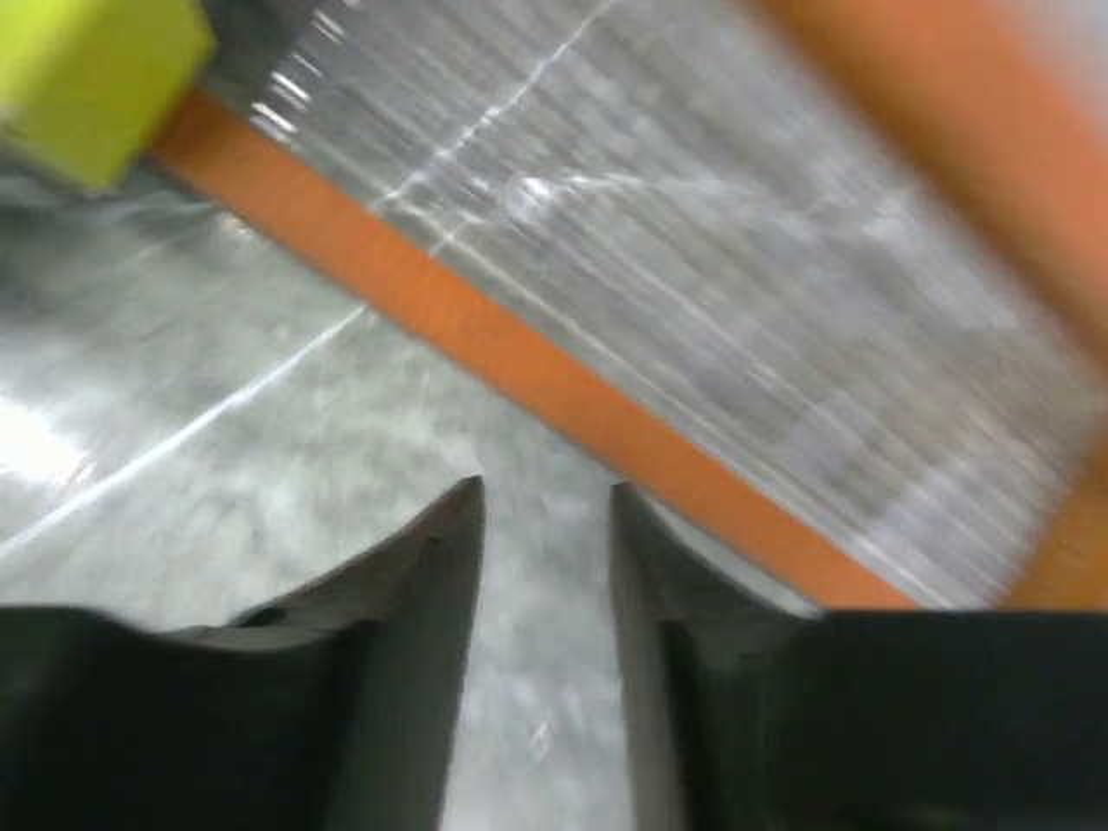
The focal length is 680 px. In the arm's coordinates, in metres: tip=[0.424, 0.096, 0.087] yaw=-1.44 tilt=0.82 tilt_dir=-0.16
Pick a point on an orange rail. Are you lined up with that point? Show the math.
Orange rail: at (521, 371)
Where the gripper would land if lowered vertically: (484, 446)
Offset right in the picture ≈ 0.006 m
Offset up in the picture ≈ 0.025 m
Picture right, in the arm's axes = (cos(yaw), sin(yaw)) = (cos(-1.44), sin(-1.44)) = (0.130, -0.991)
Picture up, in the arm's axes = (-sin(yaw), cos(yaw)) = (0.991, 0.130)
Move = offset right * picture right + offset up * picture up = 0.006 * (0.130, -0.991) + 0.025 * (0.991, 0.130) = (0.026, -0.003) m
Goal = tip + move = (0.424, 0.096) + (0.026, -0.003) = (0.450, 0.093) m
Length of the move = sqrt(0.026^2 + (-0.003)^2) = 0.026 m
Lined up (within 0.02 m)? 0.026 >= 0.02, so no
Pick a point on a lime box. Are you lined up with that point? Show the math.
Lime box: at (96, 71)
Where the gripper would land if lowered vertically: (484, 446)
Offset right in the picture ≈ -0.084 m
Offset up in the picture ≈ 0.084 m
Picture right, in the arm's axes = (cos(yaw), sin(yaw)) = (cos(-1.44), sin(-1.44)) = (0.130, -0.991)
Picture up, in the arm's axes = (-sin(yaw), cos(yaw)) = (0.991, 0.130)
Move = offset right * picture right + offset up * picture up = -0.084 * (0.130, -0.991) + 0.084 * (0.991, 0.130) = (0.072, 0.094) m
Goal = tip + move = (0.424, 0.096) + (0.072, 0.094) = (0.496, 0.190) m
Length of the move = sqrt(0.072^2 + 0.094^2) = 0.118 m
Lined up (within 0.02 m)? 0.118 >= 0.02, so no
